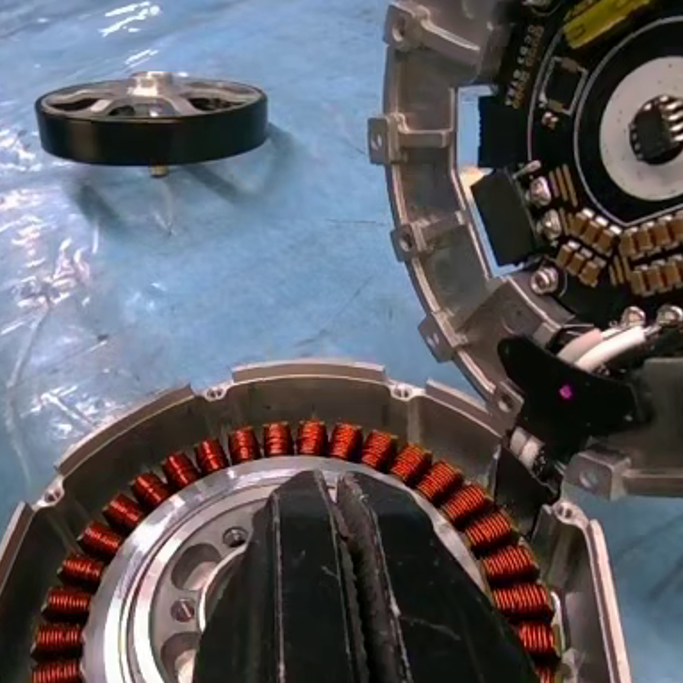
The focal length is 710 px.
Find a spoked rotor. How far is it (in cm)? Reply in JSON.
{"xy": [152, 118], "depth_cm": 23.1}
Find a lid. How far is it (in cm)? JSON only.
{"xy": [637, 220], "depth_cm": 8.8}
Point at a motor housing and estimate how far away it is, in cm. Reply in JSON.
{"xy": [93, 576], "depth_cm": 11.6}
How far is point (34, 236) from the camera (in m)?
0.247
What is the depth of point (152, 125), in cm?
23.0
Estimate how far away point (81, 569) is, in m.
0.115
